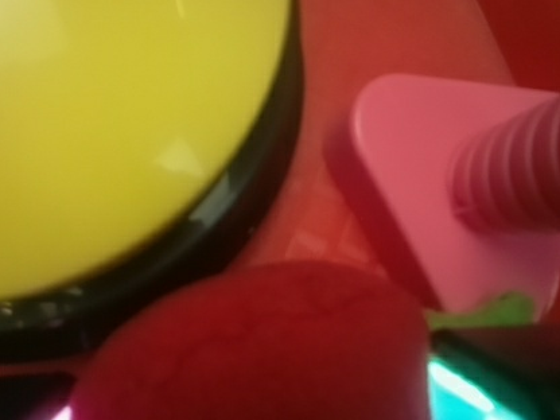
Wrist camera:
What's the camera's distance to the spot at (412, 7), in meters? That's 0.093 meters.
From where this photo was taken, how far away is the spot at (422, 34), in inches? About 3.6 inches.
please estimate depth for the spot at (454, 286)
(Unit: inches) 2.9 inches from the camera.
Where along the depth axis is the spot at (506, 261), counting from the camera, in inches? It's about 3.0 inches away.
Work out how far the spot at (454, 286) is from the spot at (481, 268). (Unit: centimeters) Straight line: 0.6 centimeters.
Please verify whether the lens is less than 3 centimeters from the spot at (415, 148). no
